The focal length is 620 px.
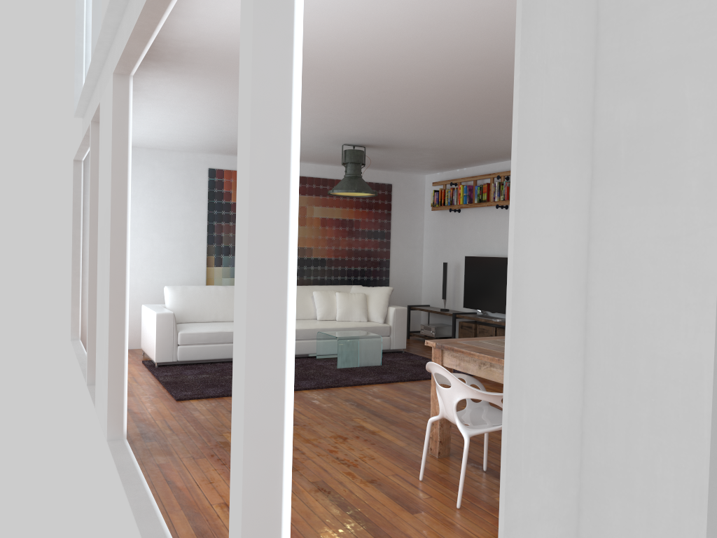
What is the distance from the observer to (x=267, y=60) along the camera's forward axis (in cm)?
124

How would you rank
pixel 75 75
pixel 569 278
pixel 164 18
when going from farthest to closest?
pixel 75 75, pixel 164 18, pixel 569 278

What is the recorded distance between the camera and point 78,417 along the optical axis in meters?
8.19

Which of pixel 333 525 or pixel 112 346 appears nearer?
pixel 333 525

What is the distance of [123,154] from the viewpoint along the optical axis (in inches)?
139

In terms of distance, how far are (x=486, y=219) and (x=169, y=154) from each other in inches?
166

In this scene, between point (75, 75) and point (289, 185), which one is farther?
point (75, 75)

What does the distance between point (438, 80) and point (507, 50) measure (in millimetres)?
740

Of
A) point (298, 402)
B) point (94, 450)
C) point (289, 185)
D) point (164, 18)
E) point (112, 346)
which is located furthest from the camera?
point (94, 450)

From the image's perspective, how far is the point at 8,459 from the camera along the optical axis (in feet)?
24.5

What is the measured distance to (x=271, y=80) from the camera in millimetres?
1246

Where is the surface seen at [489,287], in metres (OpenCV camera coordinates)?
(1.67, 0.24, 7.96)

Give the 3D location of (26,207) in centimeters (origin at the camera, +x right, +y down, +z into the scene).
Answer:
(-448, -83, 838)

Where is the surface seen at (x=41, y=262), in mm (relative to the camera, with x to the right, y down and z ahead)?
(-4325, -91, 8476)

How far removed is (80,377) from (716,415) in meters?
9.01

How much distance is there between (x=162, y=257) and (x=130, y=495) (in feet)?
17.7

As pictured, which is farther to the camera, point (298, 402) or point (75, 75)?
point (75, 75)

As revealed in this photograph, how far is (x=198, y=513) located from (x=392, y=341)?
495 centimetres

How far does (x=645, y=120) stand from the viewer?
544 mm

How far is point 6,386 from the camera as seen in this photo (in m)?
7.81

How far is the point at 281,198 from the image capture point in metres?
1.27

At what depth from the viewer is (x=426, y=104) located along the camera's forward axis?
5077mm

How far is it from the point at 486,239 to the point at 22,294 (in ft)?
20.4
